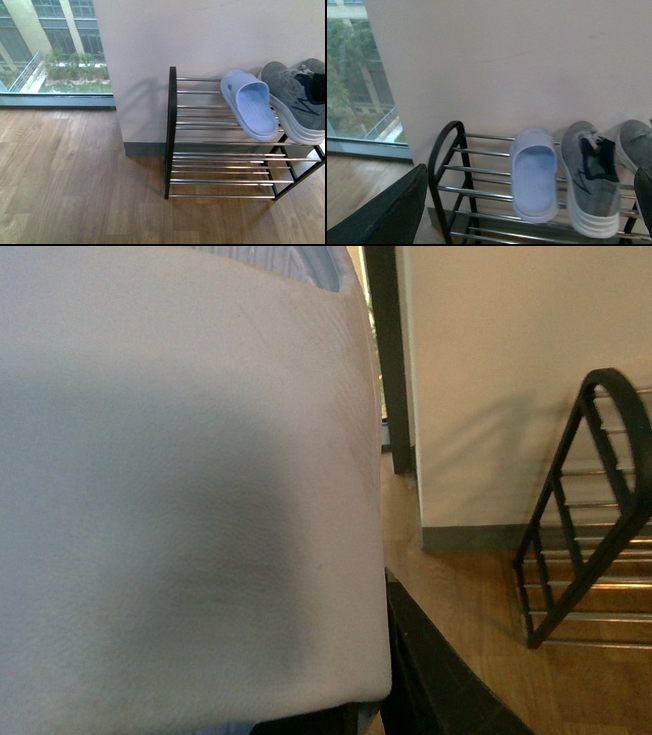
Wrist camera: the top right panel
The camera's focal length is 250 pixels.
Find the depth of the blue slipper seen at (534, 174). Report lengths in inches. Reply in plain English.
That's 19.3 inches.
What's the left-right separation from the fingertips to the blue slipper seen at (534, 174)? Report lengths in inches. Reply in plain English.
Maybe 1.4 inches to the right.
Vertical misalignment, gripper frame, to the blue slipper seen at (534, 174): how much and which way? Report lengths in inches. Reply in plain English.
10.8 inches down in the tool frame.
